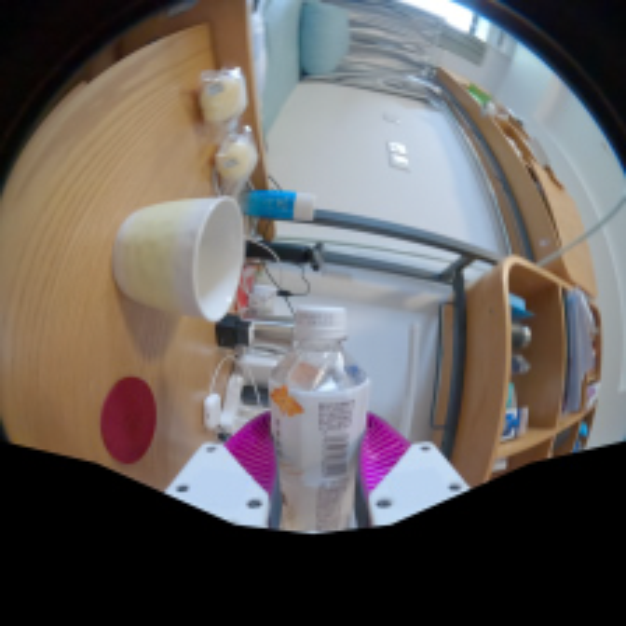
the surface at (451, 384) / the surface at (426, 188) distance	83.4 centimetres
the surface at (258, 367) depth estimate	56.9 centimetres
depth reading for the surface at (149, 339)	23.1 centimetres
